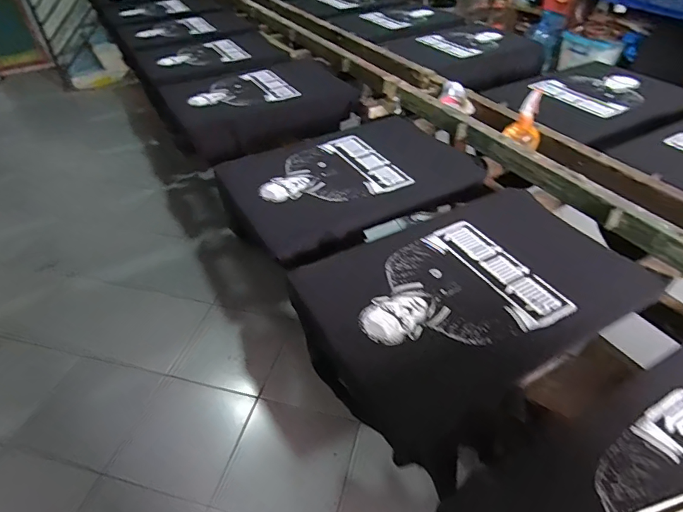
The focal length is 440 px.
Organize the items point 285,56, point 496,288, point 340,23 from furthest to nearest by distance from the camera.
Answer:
point 340,23
point 285,56
point 496,288

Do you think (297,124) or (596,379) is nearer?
(596,379)

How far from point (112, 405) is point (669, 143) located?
202.9 centimetres

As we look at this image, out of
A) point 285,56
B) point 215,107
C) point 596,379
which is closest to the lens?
point 596,379

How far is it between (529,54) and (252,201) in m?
1.472

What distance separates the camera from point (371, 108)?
62.70 inches

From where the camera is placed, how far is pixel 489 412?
0.685 m

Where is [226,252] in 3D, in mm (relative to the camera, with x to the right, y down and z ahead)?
(-591, -19, 2275)

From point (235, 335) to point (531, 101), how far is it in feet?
4.840

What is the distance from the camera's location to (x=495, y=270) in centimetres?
86.6

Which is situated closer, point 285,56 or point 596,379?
point 596,379

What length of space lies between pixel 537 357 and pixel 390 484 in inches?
31.69

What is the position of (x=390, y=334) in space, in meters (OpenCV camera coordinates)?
(0.081, 0.132, 0.737)

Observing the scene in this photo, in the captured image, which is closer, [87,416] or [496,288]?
[496,288]

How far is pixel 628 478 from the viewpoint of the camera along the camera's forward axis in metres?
0.570

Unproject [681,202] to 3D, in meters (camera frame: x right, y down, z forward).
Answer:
(0.738, -0.116, 0.963)

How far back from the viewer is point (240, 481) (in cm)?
149.1

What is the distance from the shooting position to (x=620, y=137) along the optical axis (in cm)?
124.3

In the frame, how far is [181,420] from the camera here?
162.7 cm

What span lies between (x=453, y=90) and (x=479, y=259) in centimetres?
77.7

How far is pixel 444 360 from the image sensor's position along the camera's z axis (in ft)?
2.417

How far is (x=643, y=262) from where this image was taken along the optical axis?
0.896 m

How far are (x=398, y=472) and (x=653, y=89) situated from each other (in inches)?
58.95
